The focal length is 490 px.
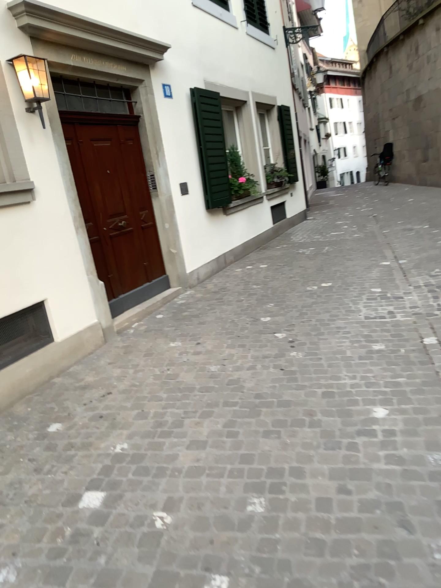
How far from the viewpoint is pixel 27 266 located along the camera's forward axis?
372 centimetres

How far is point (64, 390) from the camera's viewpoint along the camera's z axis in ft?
11.8

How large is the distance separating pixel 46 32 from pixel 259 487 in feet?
12.4

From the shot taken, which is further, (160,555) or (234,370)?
(234,370)

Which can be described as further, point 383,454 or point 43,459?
point 43,459

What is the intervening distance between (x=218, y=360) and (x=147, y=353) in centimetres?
69

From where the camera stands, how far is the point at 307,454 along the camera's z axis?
244 centimetres

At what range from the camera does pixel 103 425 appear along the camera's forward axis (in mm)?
3000

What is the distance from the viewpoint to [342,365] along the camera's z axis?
11.1ft

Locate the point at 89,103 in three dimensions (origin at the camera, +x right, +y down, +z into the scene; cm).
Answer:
(-127, -183, 473)

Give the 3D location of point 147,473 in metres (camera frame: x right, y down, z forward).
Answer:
(-0.37, 0.91, 2.46)

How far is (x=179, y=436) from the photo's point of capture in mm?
2754

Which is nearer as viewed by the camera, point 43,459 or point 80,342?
point 43,459

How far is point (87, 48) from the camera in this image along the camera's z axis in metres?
4.47

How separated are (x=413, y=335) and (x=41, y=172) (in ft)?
10.4

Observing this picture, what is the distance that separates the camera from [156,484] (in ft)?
7.77

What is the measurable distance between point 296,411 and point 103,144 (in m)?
3.38

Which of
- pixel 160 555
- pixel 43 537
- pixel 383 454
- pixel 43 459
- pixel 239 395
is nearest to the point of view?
pixel 160 555

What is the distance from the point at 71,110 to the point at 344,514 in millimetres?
4092

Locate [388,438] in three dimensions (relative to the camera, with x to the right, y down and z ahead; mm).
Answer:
(846, 743, 2484)

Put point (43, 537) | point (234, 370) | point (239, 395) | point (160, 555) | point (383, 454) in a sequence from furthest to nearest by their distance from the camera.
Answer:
point (234, 370) > point (239, 395) > point (383, 454) > point (43, 537) > point (160, 555)

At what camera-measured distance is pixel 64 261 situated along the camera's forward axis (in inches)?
160

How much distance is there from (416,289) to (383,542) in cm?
338
